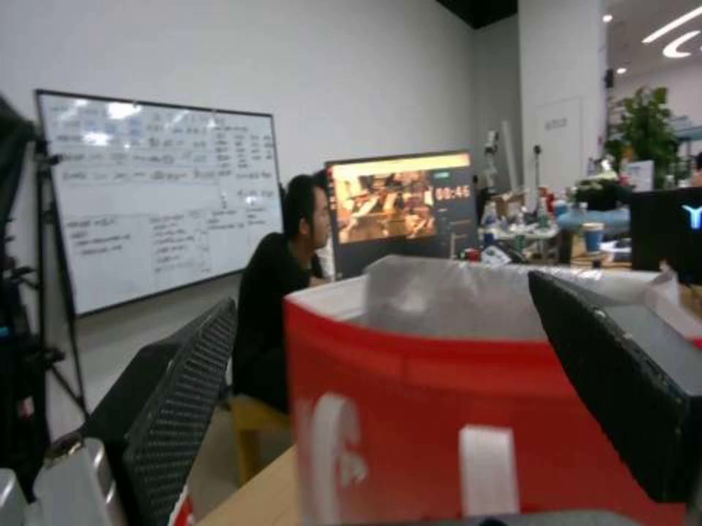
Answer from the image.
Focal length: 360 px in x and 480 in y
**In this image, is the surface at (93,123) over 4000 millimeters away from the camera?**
No

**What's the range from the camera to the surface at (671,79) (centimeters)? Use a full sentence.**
Looking through the camera, the surface at (671,79) is about 444.4 centimeters away.

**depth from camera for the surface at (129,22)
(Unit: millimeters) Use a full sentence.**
In this image, the depth of the surface at (129,22) is roughly 2096 millimeters.

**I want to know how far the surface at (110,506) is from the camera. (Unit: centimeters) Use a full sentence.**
Along the camera's viewing axis, the surface at (110,506) is 6.4 centimeters out.

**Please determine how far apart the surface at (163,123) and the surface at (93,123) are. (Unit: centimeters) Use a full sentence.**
As the crow flies, the surface at (163,123) to the surface at (93,123) is 37.1 centimeters.

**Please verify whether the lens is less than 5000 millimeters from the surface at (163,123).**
Yes

